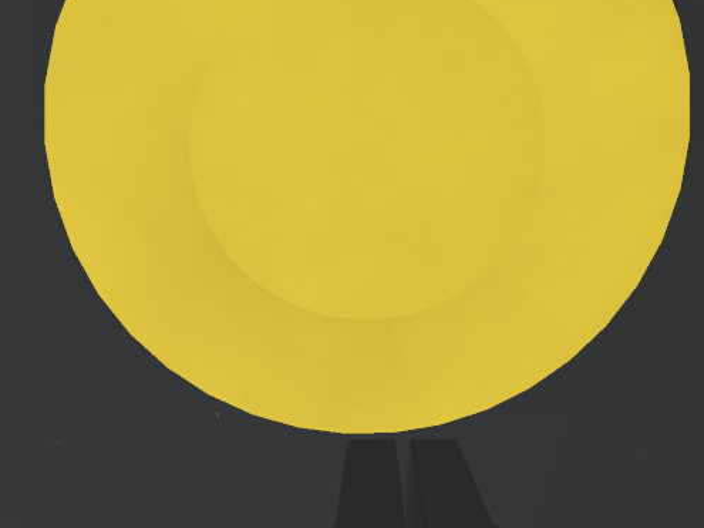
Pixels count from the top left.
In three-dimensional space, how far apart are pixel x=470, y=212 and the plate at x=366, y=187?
0.048 m
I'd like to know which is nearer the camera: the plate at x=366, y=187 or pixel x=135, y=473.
the plate at x=366, y=187
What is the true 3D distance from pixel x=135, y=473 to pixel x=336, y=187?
0.189 m
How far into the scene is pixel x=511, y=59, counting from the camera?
0.282 m
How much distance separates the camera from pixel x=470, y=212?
0.306 m
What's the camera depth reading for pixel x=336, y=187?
0.300 m
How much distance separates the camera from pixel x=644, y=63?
0.274 m
